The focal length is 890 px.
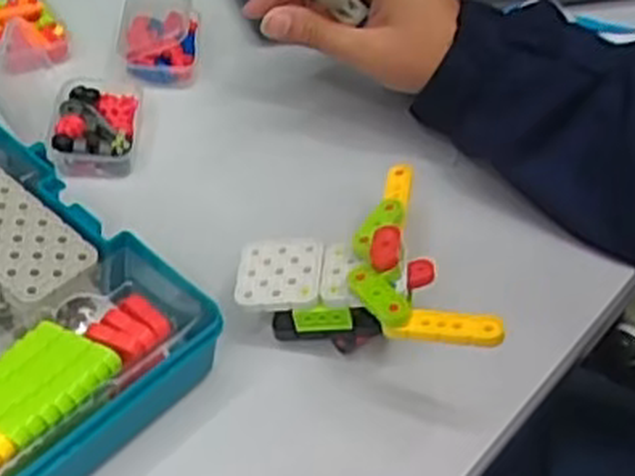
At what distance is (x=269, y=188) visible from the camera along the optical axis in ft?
1.568

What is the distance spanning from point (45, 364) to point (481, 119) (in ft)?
0.836

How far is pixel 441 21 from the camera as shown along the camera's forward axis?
0.464 meters

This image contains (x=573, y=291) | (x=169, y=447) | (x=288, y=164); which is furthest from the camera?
(x=288, y=164)

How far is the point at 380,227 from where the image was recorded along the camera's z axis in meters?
0.395

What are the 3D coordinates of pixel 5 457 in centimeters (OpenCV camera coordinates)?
(-10.9, 7.6, 31.2)

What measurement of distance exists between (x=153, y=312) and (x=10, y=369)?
0.057 m

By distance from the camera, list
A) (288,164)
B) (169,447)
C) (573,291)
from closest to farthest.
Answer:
1. (169,447)
2. (573,291)
3. (288,164)

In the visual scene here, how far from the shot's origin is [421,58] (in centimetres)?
46.7

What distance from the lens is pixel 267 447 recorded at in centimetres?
37.5

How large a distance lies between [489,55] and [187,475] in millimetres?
257

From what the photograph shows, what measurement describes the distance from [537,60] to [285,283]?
0.591ft

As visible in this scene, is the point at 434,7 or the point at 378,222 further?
the point at 434,7

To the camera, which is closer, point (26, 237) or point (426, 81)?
point (26, 237)

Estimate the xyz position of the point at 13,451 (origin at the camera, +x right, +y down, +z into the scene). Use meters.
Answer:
(-0.106, 0.075, 0.313)

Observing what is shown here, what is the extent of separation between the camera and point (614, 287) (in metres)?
0.451

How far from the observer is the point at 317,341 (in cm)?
40.1

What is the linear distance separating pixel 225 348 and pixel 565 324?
0.543 ft

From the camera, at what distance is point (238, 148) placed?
0.497 meters

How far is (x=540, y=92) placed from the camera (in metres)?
0.461

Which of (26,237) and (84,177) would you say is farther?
(84,177)

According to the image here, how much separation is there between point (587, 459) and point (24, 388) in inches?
15.00

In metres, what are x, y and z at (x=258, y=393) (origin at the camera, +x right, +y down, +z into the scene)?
(-0.026, 0.067, 0.387)
